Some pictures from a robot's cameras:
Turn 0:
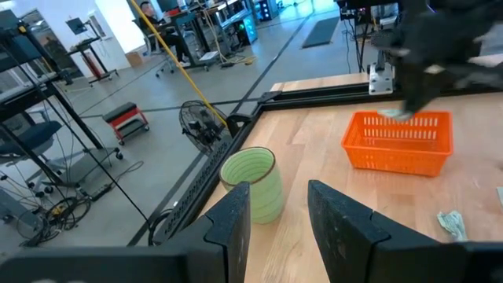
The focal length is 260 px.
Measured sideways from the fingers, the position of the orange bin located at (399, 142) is 25.8 centimeters right.
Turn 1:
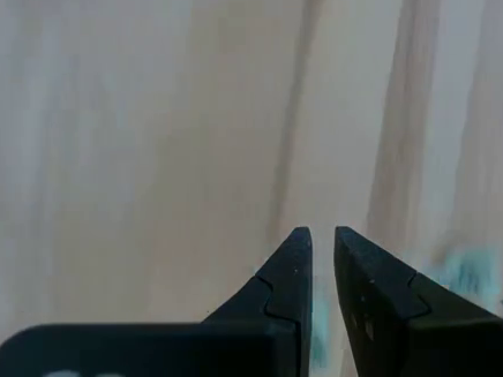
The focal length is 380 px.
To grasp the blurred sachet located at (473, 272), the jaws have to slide right.
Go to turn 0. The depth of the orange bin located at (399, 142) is 46.6 centimeters.
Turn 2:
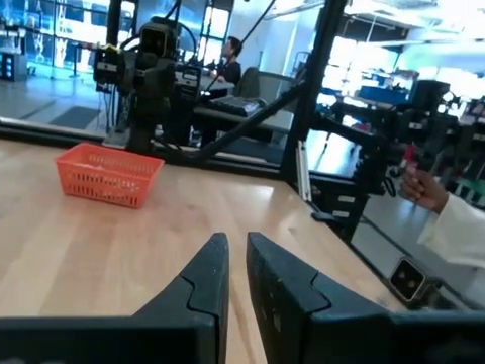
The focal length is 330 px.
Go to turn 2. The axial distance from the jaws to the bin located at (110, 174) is 36.0 centimeters.
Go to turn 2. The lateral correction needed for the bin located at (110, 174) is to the left.
